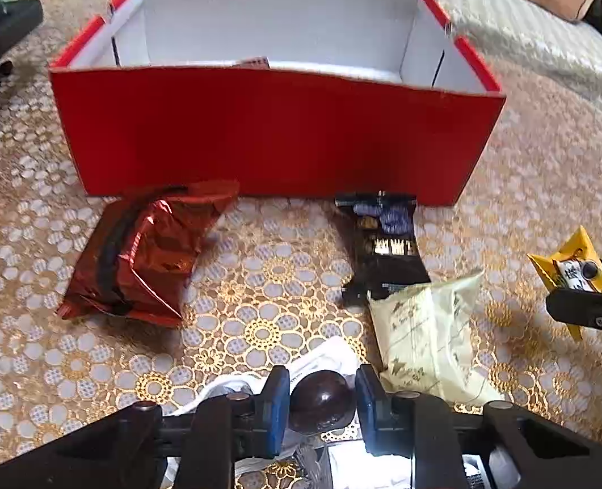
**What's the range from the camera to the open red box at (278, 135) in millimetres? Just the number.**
250

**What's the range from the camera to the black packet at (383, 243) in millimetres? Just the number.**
243

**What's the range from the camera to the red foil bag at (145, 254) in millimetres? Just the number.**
201

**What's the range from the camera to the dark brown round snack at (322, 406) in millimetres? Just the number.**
138

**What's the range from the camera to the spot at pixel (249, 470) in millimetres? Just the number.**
183

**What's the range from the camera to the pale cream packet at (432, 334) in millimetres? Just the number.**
192

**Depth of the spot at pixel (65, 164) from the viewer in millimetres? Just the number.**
308

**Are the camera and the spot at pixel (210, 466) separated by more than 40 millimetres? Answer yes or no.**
yes

